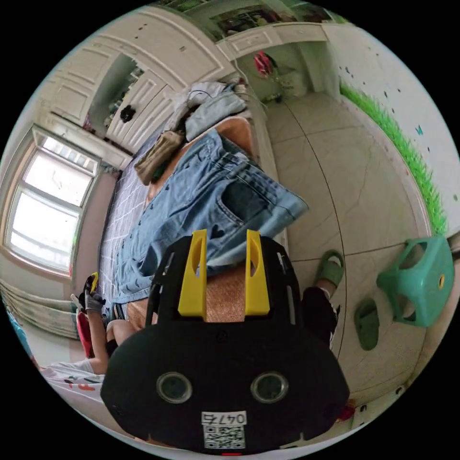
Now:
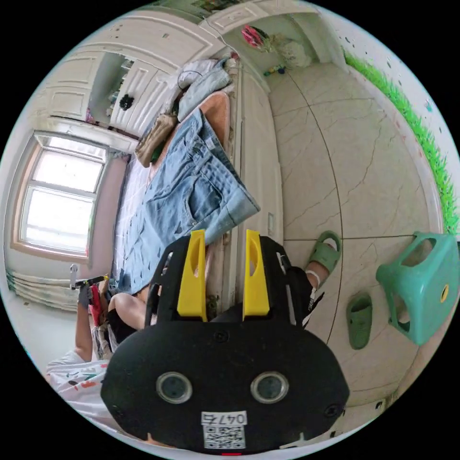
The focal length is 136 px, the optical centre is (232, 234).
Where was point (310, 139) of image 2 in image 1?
[308, 166]
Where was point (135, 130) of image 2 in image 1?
[131, 145]
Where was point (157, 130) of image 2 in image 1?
[162, 147]
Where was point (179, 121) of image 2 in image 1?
[187, 141]
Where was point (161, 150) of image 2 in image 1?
[164, 169]
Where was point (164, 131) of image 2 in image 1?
[169, 149]
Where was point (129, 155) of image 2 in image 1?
[120, 171]
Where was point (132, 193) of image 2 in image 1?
[124, 212]
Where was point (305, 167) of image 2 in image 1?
[305, 193]
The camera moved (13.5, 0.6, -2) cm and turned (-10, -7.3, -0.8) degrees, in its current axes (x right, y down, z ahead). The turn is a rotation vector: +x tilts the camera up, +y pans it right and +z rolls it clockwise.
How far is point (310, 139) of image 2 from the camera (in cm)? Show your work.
Match in image 1: (308, 166)
Lens distortion: too large to triangulate
Depth by eye: about 64.7 cm
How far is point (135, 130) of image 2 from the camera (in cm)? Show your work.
Match in image 1: (131, 145)
Lens distortion: too large to triangulate
Depth by eye: about 120.7 cm
